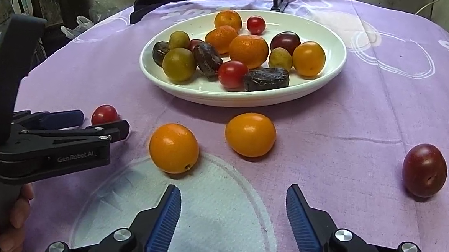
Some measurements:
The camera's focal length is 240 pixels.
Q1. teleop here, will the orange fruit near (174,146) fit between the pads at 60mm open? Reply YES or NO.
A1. YES

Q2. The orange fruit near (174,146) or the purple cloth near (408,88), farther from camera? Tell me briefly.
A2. Farther: the purple cloth

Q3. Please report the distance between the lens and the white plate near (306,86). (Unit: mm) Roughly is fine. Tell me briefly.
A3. About 192mm from the camera.

